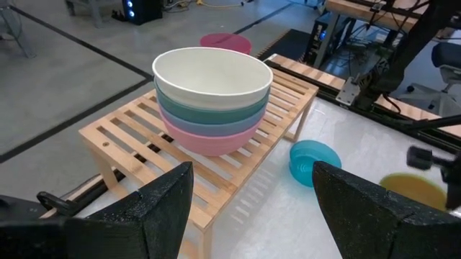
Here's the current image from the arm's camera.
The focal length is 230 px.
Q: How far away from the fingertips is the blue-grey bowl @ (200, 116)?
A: Approx. 15.9 centimeters
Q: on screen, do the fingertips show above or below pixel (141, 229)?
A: Above
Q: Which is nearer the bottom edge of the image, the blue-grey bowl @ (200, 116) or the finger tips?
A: The finger tips
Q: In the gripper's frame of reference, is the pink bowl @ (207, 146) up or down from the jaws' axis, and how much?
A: 6.2 centimeters down
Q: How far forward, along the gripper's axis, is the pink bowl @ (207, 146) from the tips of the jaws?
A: Approx. 17.4 centimeters
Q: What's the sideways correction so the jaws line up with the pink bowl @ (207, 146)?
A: 4.3 centimeters to the left
